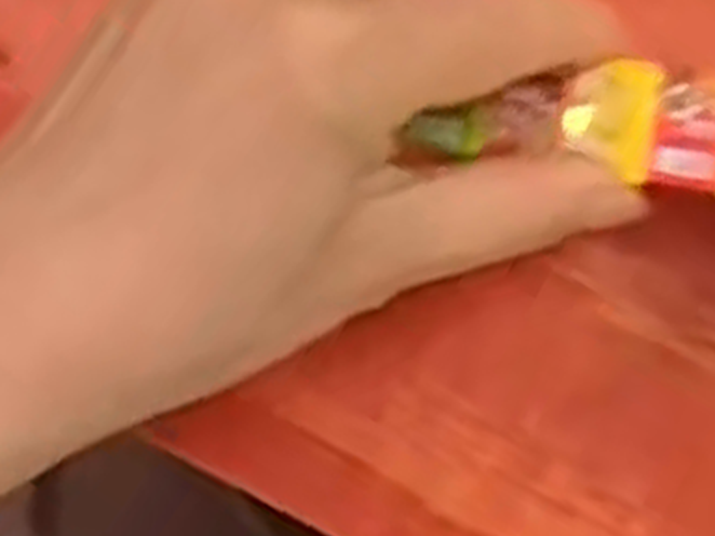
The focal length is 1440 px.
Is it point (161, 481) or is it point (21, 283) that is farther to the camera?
point (161, 481)

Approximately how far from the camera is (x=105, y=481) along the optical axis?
39.8cm

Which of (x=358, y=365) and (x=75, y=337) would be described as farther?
(x=358, y=365)

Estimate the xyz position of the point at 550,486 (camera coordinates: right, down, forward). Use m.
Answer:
(0.041, 0.046, 0.305)

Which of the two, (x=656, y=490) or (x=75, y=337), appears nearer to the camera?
(x=75, y=337)

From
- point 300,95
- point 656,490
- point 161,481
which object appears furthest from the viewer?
point 161,481

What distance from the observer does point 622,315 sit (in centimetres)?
30.7

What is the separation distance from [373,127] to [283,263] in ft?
0.088

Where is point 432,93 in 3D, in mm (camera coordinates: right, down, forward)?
(13, -30, 250)

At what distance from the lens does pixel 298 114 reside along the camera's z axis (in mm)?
228

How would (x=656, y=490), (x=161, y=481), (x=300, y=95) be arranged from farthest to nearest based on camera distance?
(x=161, y=481) > (x=656, y=490) > (x=300, y=95)

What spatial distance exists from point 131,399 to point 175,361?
0.033 ft

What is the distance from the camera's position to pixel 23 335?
9.51 inches

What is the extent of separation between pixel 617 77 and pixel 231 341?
3.82 inches

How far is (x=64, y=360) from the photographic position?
0.242 meters

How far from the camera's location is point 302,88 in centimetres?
22.7

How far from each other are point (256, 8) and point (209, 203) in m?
0.032

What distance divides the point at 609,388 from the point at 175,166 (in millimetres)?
117

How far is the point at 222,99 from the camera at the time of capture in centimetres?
23.1

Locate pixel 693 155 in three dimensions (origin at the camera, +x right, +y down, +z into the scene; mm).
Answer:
(67, -22, 280)

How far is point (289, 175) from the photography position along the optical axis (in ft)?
0.762

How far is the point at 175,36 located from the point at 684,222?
0.125 meters

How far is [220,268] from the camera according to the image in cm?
23.8
